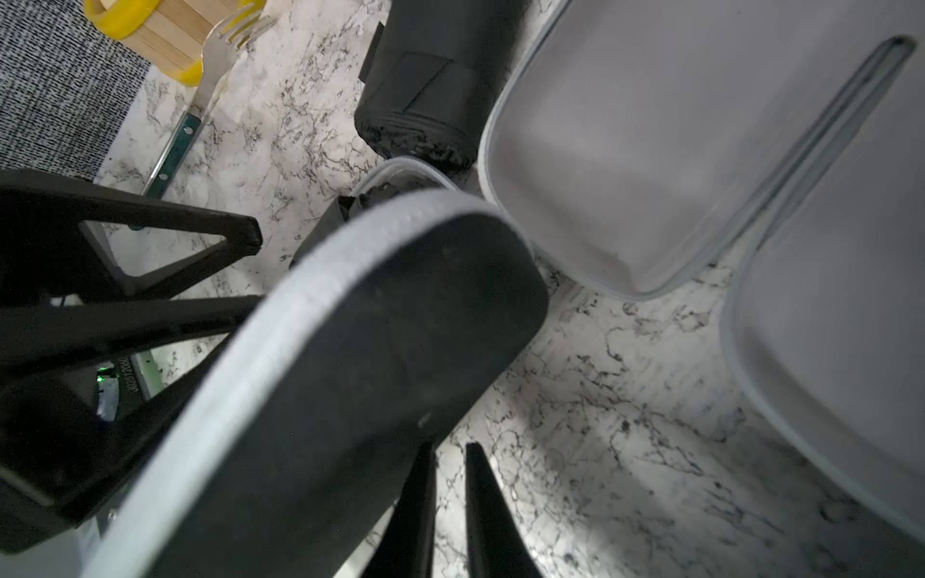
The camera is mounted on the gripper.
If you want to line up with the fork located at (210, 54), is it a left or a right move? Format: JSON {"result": "left"}
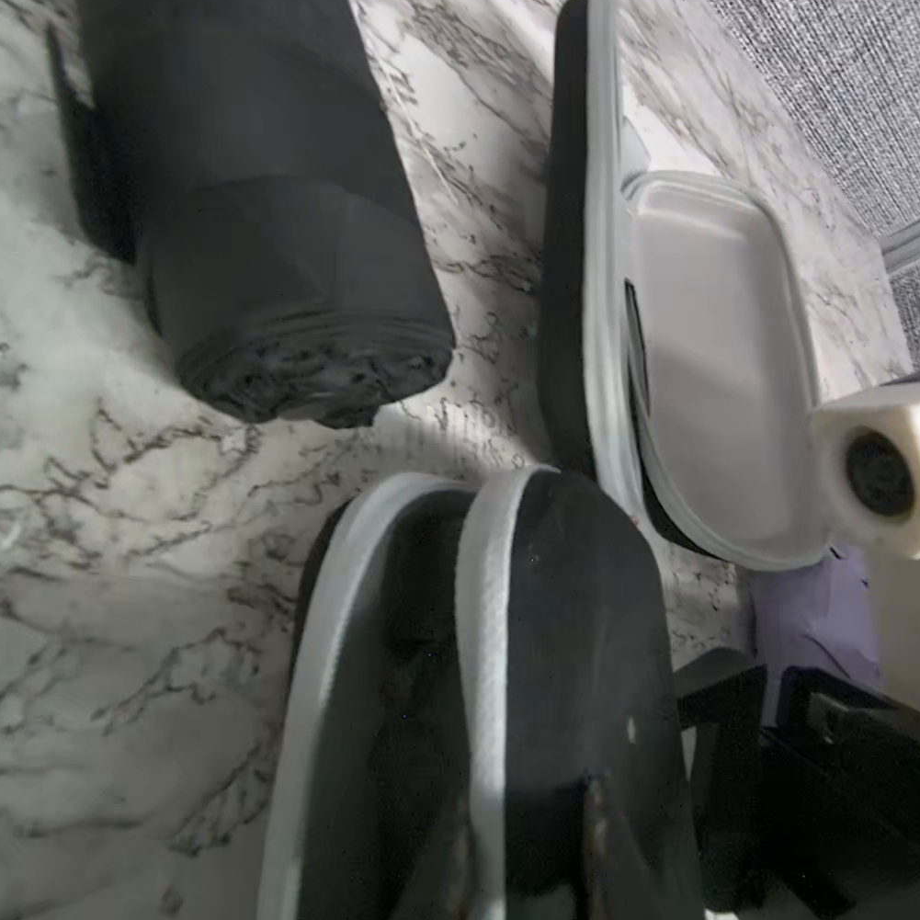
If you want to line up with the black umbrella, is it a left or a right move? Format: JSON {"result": "left"}
